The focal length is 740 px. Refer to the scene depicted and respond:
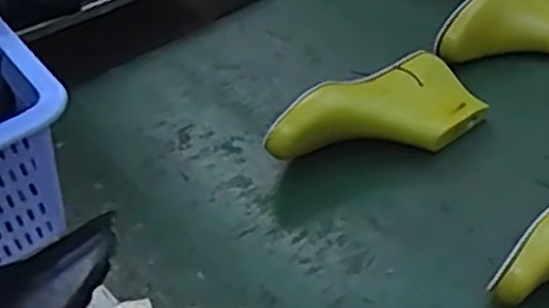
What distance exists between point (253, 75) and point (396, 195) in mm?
270

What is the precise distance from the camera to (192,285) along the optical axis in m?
0.67

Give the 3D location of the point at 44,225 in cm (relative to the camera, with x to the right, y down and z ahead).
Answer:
(-18.6, 5.8, 64.3)

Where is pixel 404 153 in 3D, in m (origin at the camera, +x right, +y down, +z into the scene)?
(0.135, 0.000, 0.759)

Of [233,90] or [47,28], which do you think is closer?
[233,90]

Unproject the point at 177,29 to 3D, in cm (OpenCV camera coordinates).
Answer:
(-14.0, -18.2, 109.5)

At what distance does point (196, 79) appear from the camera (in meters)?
0.91

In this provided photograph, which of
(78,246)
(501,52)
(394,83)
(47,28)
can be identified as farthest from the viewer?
(47,28)

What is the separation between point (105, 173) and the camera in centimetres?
79.2

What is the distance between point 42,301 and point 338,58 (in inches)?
20.59

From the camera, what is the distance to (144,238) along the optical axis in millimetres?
715

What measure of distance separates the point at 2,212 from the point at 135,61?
0.40 meters

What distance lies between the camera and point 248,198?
0.74m

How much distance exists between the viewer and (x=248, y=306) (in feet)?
2.12

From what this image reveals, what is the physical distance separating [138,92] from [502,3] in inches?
17.61

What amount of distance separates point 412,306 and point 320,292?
79 millimetres

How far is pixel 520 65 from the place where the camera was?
0.85 metres

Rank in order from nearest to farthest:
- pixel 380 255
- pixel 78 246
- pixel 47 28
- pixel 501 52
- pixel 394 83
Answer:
pixel 78 246 < pixel 380 255 < pixel 394 83 < pixel 501 52 < pixel 47 28

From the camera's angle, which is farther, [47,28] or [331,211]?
[47,28]

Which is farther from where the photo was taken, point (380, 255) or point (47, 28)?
point (47, 28)

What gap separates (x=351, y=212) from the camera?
2.329 ft

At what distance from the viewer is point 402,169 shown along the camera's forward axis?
2.439 ft

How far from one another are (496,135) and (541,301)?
228 mm
